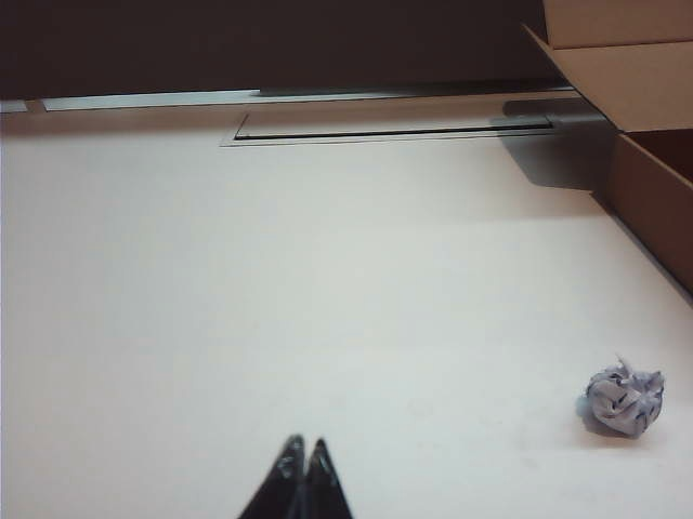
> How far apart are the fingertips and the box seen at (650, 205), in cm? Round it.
Approximately 35 cm.
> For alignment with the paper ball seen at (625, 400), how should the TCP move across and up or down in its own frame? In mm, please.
Right 135 mm, down 91 mm.
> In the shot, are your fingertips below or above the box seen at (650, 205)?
Below.
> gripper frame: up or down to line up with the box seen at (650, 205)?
Down.
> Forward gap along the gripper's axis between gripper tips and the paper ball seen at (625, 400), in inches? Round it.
Approximately 4 in.
